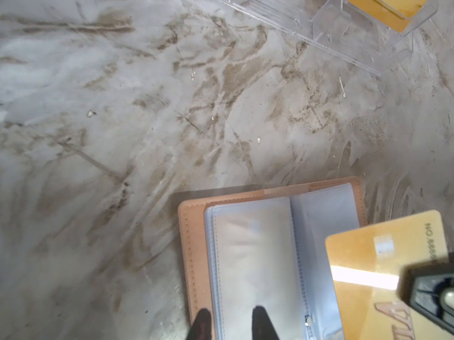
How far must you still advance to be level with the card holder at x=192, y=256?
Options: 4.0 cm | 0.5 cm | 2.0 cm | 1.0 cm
4.0 cm

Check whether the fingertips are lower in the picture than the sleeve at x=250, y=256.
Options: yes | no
yes

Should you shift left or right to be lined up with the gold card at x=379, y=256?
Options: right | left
right

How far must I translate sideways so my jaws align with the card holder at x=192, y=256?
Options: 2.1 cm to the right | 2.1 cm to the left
2.1 cm to the left

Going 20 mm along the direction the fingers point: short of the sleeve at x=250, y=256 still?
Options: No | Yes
Yes

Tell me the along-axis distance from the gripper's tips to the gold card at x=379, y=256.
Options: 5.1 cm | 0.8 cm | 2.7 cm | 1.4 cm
2.7 cm

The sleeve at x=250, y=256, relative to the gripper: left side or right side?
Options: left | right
right

